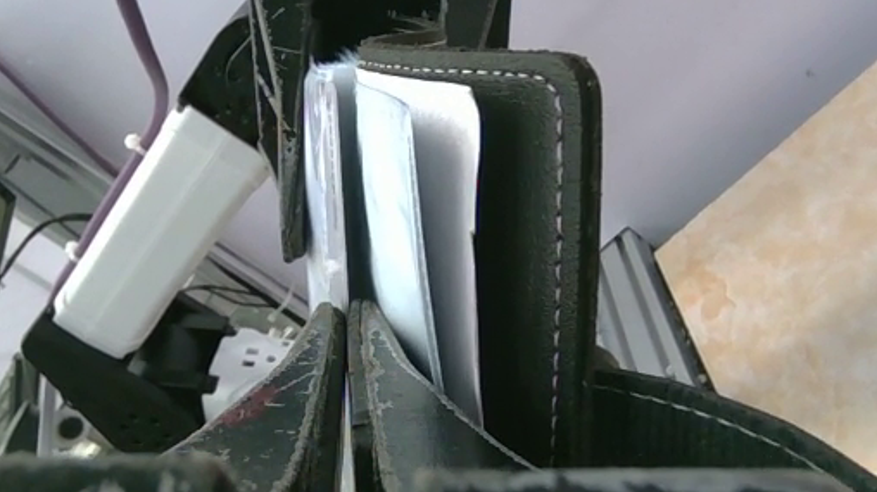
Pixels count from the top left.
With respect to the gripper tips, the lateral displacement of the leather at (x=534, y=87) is 2.7 cm right.
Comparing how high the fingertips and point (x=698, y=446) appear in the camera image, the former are higher.
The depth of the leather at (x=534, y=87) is 10.5 cm.
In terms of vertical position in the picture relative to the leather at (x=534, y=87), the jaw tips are further down.
